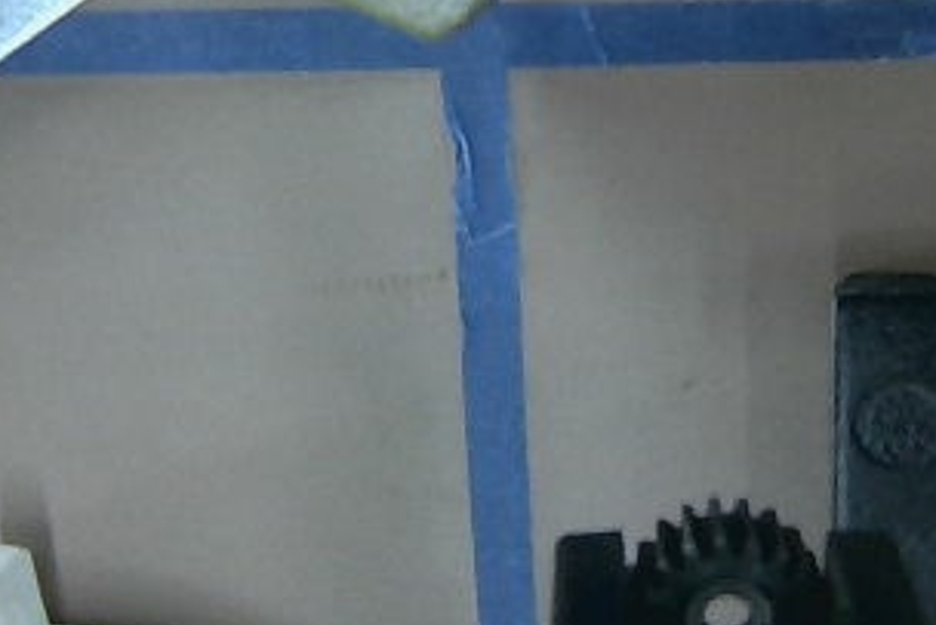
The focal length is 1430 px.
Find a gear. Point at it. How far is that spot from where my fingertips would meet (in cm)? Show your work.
Where the fingertips would meet: pixel (722, 622), depth ≈ 16.0 cm
Gear: pixel (731, 598), depth ≈ 14.5 cm
Ahead = object depth - fingertip depth = 14.5 - 16.0 = -1.5 cm
Right of the fingertips ≈ 0.0 cm
Down from the fingertips ≈ -0.8 cm
Straight-line distance = √(ahead² + right² + down²) = √((-1.5)² + 0.0² + (-0.8)²) = 1.7 cm
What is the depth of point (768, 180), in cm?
21.9
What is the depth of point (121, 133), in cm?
22.5
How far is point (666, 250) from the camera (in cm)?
22.3
